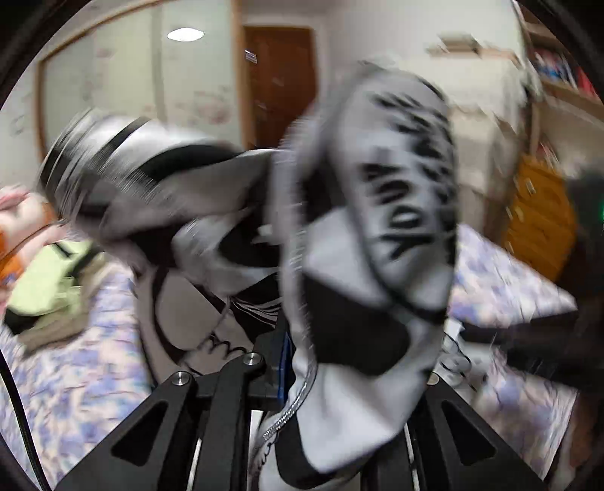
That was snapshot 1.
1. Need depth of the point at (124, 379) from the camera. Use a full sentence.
From the viewpoint of this photo, the point at (124, 379) is 0.7 feet away.
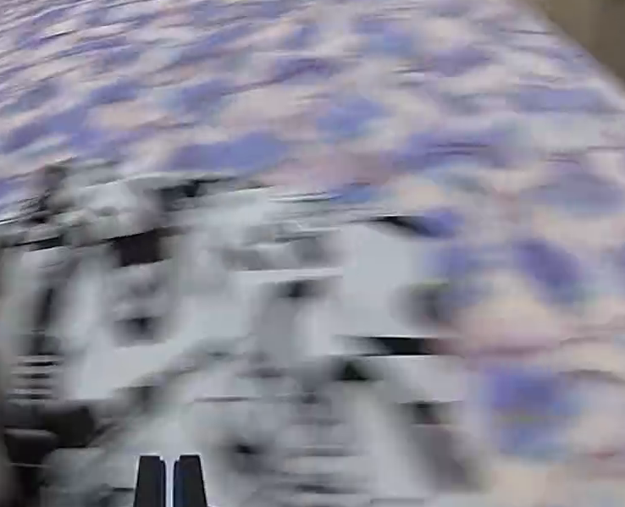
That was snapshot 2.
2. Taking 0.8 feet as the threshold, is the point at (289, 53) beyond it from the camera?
yes
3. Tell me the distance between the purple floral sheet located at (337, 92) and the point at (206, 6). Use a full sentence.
Taking depth into account, the purple floral sheet located at (337, 92) and the point at (206, 6) are 0.9 feet apart.
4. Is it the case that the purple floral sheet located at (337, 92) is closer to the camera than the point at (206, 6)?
yes
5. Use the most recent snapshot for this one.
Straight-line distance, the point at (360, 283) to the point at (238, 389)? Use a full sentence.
As the crow flies, the point at (360, 283) to the point at (238, 389) is 0.3 feet.
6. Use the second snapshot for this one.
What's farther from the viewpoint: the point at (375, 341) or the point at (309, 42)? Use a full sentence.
Of the point at (375, 341) and the point at (309, 42), the one sitting further away is the point at (309, 42).
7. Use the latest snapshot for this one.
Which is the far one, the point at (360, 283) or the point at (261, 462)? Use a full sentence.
Between the point at (360, 283) and the point at (261, 462), the one lying at greater depth is the point at (360, 283).
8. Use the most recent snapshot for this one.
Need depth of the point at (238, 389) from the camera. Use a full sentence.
Relative to the camera, the point at (238, 389) sits at a depth of 0.7 feet.
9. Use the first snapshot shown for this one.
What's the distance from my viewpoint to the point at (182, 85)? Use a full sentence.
The point at (182, 85) is at a depth of 4.2 feet.
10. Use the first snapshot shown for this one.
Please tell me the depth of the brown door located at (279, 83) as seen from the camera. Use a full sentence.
Along the camera's viewing axis, the brown door located at (279, 83) is 6.1 feet out.
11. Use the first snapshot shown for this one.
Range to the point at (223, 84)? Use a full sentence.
The estimated depth of the point at (223, 84) from the camera is 4.7 feet.
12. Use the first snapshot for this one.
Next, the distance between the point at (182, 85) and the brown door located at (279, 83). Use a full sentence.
From the point at (182, 85) to the brown door located at (279, 83) it is 3.3 feet.
